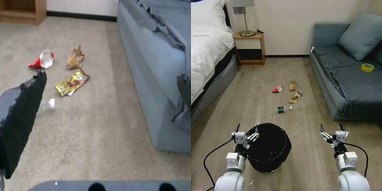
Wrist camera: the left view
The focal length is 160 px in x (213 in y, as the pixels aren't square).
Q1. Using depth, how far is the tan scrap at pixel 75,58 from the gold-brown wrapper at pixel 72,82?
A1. approx. 20.3 centimetres

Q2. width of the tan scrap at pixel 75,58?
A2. approx. 9.1 centimetres

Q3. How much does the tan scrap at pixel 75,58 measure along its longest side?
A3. approx. 16.1 centimetres

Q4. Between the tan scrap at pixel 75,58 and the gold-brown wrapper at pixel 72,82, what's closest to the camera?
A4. the gold-brown wrapper

